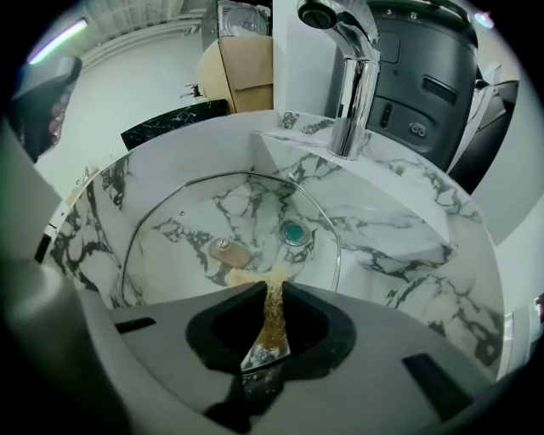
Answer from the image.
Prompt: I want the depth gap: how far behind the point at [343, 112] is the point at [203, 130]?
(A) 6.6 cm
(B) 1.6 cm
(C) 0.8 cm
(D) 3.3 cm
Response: A

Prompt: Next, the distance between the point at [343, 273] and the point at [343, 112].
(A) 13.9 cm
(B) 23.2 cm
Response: B

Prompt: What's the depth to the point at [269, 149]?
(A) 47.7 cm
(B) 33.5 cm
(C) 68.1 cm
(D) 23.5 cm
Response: D

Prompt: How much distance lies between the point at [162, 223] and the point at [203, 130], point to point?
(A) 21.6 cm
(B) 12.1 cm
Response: A

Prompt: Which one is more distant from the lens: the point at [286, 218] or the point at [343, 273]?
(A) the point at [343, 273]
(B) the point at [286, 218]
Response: B

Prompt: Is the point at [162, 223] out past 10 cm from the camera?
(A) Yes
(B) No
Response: A

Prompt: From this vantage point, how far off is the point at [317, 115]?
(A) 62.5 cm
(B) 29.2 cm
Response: A

